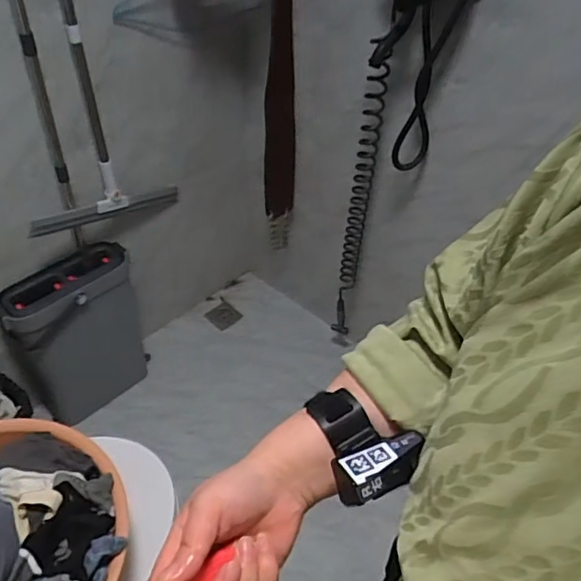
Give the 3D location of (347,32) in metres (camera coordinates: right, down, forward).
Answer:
(0.126, -0.591, 1.268)

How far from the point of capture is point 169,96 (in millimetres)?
1387

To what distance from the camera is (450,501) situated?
318 mm

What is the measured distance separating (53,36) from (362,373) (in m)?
1.01

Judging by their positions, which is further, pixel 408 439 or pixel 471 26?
pixel 471 26

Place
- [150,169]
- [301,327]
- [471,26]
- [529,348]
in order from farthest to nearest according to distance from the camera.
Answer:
1. [301,327]
2. [150,169]
3. [471,26]
4. [529,348]

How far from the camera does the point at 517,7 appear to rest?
99.4 cm

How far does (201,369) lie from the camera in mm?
1741

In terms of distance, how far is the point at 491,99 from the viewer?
1080 mm

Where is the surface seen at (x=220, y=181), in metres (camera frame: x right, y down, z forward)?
(-0.219, -0.339, 1.685)

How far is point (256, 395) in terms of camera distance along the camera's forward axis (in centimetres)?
166.8

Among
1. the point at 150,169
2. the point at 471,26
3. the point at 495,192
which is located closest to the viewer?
the point at 471,26

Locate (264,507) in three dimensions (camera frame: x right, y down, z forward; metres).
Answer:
(-0.019, 0.153, 0.387)

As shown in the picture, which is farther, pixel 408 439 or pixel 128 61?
pixel 128 61

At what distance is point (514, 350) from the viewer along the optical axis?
0.30 m

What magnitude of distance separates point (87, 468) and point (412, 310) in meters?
0.60

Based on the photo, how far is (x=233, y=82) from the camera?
4.867 feet

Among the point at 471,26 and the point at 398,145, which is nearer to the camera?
the point at 471,26

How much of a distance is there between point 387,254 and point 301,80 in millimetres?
517

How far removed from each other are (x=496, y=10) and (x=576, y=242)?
91.3 centimetres

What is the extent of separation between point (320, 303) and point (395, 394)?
54.55 inches

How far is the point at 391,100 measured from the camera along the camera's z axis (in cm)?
120.8

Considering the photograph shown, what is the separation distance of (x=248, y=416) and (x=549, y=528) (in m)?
1.40
